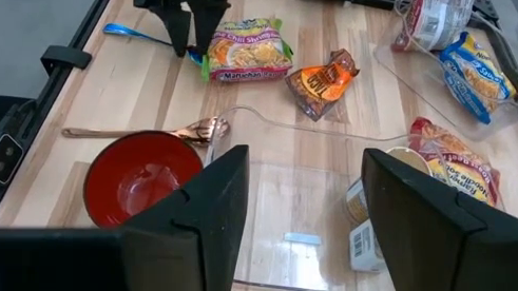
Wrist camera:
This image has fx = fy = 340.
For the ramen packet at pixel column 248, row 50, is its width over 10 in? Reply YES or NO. NO.
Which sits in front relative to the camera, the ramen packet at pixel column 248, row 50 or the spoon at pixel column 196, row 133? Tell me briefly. It's the spoon.
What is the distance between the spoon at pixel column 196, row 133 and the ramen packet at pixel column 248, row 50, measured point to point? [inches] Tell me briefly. About 5.8 in apart.
